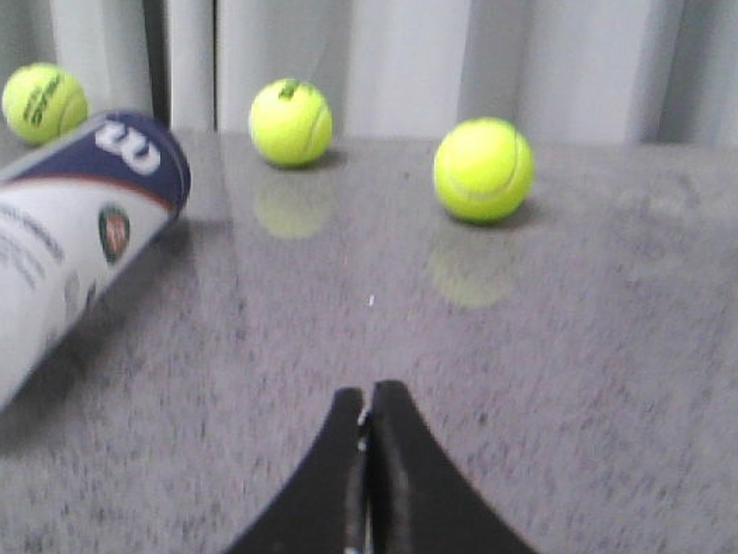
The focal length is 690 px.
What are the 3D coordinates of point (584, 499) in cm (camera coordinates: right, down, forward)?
(7.6, 7.8, 25.0)

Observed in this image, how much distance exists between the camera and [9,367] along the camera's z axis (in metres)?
0.261

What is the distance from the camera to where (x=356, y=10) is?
626mm

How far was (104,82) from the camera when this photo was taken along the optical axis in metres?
0.653

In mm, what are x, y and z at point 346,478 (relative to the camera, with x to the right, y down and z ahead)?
(-3, 24, 83)

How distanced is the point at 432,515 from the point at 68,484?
8.50 inches

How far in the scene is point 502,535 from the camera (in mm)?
72

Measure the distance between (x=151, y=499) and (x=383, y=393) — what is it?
0.169m

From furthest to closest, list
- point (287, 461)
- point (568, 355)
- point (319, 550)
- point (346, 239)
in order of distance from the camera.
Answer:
point (346, 239) > point (568, 355) > point (287, 461) > point (319, 550)

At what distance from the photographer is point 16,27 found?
26.24 inches

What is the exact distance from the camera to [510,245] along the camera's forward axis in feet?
1.458

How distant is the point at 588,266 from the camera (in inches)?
16.50

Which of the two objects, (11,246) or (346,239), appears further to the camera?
(346,239)

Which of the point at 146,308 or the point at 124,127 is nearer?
the point at 146,308

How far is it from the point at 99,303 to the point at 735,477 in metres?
0.304

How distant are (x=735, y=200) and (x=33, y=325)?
0.489 meters

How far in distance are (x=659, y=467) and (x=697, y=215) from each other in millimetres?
288

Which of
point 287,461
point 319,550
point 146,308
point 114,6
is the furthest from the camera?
point 114,6

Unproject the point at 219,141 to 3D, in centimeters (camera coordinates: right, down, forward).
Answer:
(-13.9, -12.6, 64.1)

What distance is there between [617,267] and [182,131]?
1.430 ft

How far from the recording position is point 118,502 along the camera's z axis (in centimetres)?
24.4

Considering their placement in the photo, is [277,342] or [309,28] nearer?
[277,342]

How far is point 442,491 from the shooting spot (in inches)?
3.16
